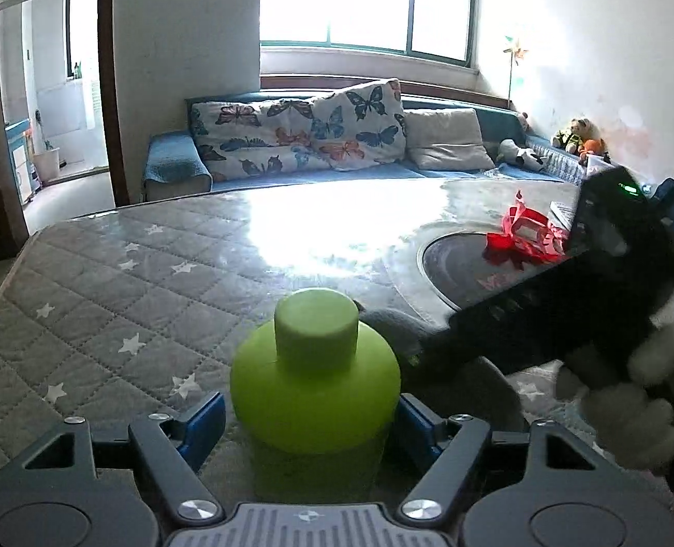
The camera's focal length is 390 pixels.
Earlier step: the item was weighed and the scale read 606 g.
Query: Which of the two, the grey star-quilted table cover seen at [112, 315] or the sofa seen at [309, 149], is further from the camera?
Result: sofa
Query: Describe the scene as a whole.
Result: A gripper is positioned around a green object at a table in a bright living room, with a gloved hand and a black device at the right. Behind the table is a sofa with cushions beneath a window, and soft toys sit near the wall. An open doorway on the left leads to another room.
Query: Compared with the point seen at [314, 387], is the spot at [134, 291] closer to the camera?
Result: Nope
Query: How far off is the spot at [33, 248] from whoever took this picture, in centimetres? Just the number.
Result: 35.8
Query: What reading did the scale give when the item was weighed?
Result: 606 g
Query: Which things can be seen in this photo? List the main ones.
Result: A green object with a rounded cap, gripper jaws, a black device, a quilted table cover, red ribbon, a sofa with cushions, soft toys, a pinwheel and a window.
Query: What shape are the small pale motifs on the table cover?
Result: Five-pointed stars
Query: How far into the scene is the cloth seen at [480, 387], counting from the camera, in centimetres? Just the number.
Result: 16.6
